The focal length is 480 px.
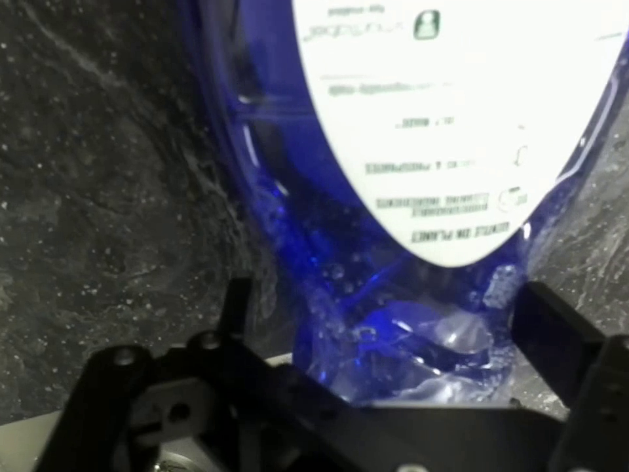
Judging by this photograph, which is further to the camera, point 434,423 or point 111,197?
point 111,197

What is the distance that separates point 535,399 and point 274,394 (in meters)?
0.21

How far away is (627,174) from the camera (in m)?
0.19

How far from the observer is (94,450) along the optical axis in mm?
80

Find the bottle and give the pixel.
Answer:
(265, 163)

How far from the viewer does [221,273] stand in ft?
0.61

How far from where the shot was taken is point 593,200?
0.634ft

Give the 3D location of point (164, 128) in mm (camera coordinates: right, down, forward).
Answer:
(-50, -35, 157)

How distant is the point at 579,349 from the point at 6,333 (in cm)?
20.0

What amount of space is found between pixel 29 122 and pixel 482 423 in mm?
153

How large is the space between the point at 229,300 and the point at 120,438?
57mm

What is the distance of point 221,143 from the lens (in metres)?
0.16

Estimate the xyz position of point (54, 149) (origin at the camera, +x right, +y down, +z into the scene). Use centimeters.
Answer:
(-8.5, -2.9, 15.6)

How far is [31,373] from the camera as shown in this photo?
197 mm

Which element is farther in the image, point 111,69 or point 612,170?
point 612,170

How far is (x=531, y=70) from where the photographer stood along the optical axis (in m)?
0.10

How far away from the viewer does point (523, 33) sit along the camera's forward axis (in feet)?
0.32

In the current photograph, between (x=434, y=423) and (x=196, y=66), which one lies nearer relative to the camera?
(x=434, y=423)
